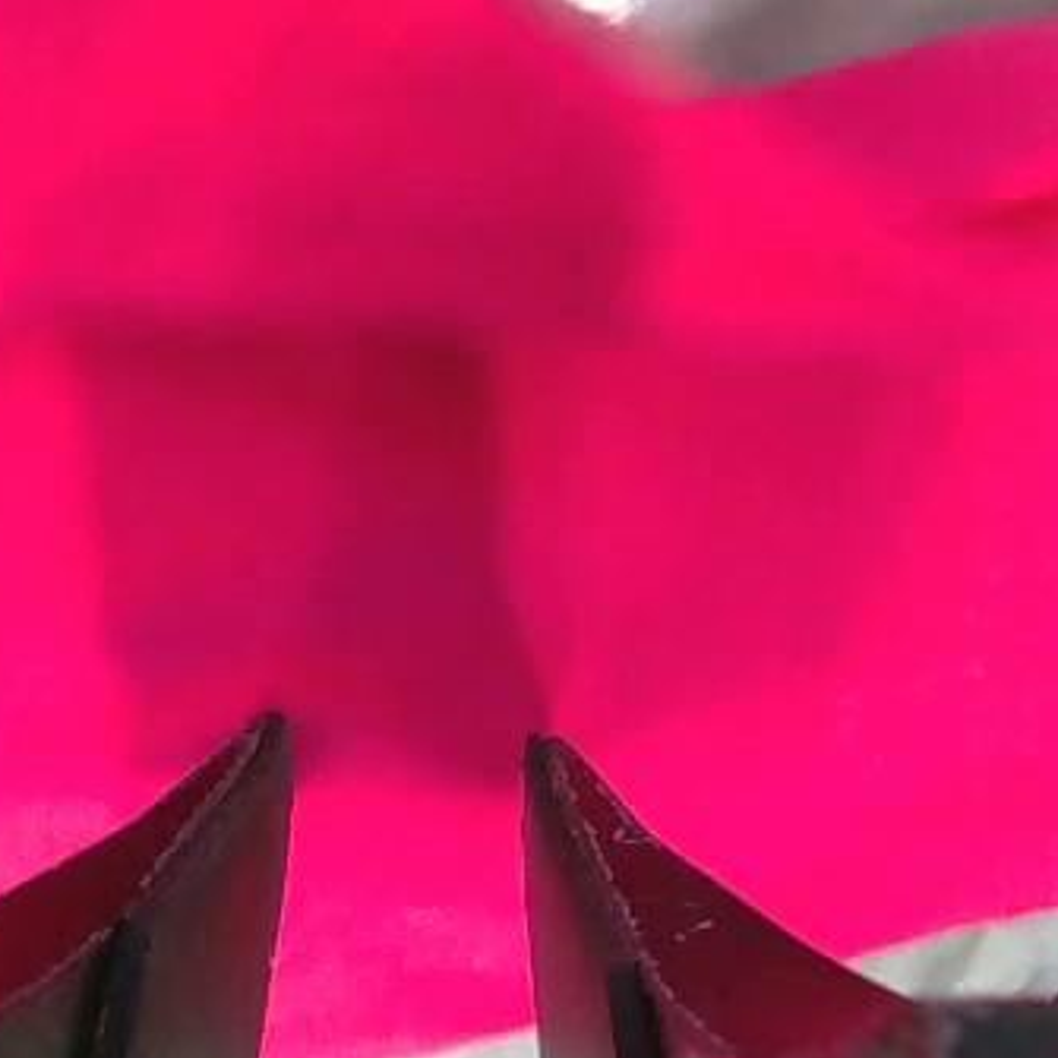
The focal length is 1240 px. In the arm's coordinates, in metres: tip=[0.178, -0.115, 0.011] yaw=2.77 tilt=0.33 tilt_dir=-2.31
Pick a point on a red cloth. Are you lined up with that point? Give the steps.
Red cloth: at (61, 311)
Going straight down, the gripper lands at: (401, 732)
Error right in the image ≈ -0.033 m
Error up in the image ≈ 0.055 m
Image right, in the arm's axes = (cos(yaw), sin(yaw)) = (cos(2.77), sin(2.77)) = (-0.932, 0.363)
Image up, in the arm's axes = (-sin(yaw), cos(yaw)) = (-0.363, -0.932)
Move = error right × image right + error up × image up = -0.033 × (-0.932, 0.363) + 0.055 × (-0.363, -0.932) = (0.011, -0.063) m
Target = tip + move = (0.178, -0.115) + (0.011, -0.063) = (0.189, -0.178) m
Length of the move = √(0.011² + (-0.063)²) = 0.064 m
Lined up (within 0.02 m)? 0.064 ≥ 0.02, so no
